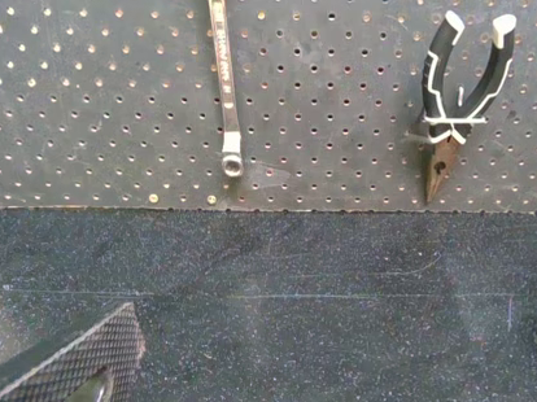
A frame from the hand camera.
The sideways correction needed to align the end effector with the pegboard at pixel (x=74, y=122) is 22.6 centimeters left.
The approach-axis offset between the TCP and the pegboard is 23.7 centimeters.
Measured sideways from the fingers, the position of the long silver wrench is 10.1 centimeters left.
Moving straight along its axis, the tool tip reaches the level of the long silver wrench after 24.4 centimeters.
